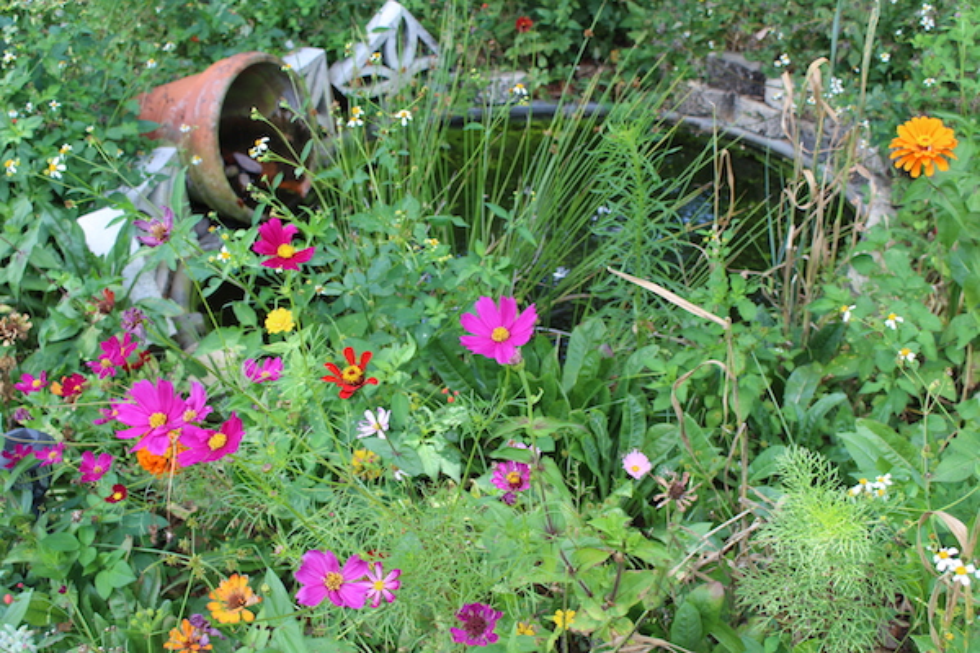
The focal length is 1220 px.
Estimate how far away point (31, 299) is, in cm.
179.3
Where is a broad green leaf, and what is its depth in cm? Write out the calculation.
Pixel: (881, 449)
Edge pixels: (840, 433), (922, 477)
Size in pixels = sqrt((922 - 840)^2 + (477 - 433)^2) = 93 px
Real size: about 10.9 cm
Distance = focal length * real size / size in pixels = 1220 * 10.9 / 93 = 143.0 cm
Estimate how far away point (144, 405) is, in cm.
113.4
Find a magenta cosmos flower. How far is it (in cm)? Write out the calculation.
Pixel: (332, 580)
Edge pixels: (296, 573), (369, 586)
Size in pixels = sqrt((369 - 296)^2 + (586 - 573)^2) = 74 px
Real size: about 7.2 cm
Distance = focal length * real size / size in pixels = 1220 * 7.2 / 74 = 118.7 cm
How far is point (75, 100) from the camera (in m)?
1.968
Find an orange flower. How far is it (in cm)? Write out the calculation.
Pixel: (923, 146)
Edge pixels: (890, 157), (953, 134)
Size in pixels = sqrt((953 - 890)^2 + (157 - 134)^2) = 67 px
Real size: about 7.8 cm
Distance = focal length * real size / size in pixels = 1220 * 7.8 / 67 = 142.0 cm
